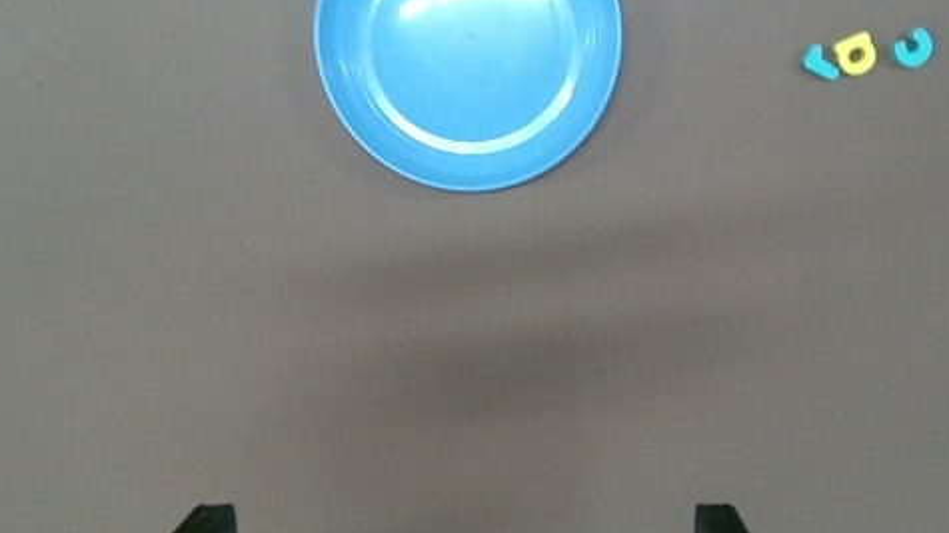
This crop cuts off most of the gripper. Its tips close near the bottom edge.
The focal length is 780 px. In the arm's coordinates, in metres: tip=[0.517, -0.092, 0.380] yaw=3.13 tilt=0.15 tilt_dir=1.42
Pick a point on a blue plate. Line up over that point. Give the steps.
Blue plate: at (468, 30)
Going straight down, the gripper lands at: (513, 189)
Offset right in the picture ~ -0.028 m
Offset up in the picture ~ 0.108 m
Picture right, in the arm's axes = (cos(yaw), sin(yaw)) = (cos(3.13), sin(3.13)) = (-1.000, 0.012)
Picture up, in the arm's axes = (-sin(yaw), cos(yaw)) = (-0.012, -1.000)
Move = offset right * picture right + offset up * picture up = -0.028 * (-1.000, 0.012) + 0.108 * (-0.012, -1.000) = (0.027, -0.108) m
New position = tip + move = (0.517, -0.092) + (0.027, -0.108) = (0.544, -0.200) m
Length of the move = sqrt(0.027**2 + (-0.108)**2) = 0.111 m
Lined up already (within 0.02 m)? 0.111 >= 0.02, so no
